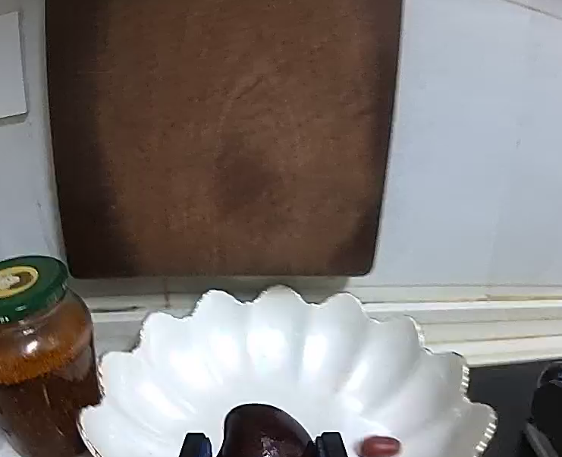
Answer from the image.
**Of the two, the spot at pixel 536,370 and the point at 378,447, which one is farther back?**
The spot at pixel 536,370.

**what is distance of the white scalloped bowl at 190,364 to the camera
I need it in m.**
0.371 metres.

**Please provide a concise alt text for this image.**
A gripper is positioned at a dark, glossy item over a white bowl, with a brown board and a jar behind.

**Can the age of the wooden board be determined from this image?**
No, the photograph does not indicate how old the board is.

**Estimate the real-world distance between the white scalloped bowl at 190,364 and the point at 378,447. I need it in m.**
0.167 metres.

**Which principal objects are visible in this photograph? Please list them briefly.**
Wooden board, lidded jar, scalloped bowl, dark rounded item, small reddish item, gripper tips.

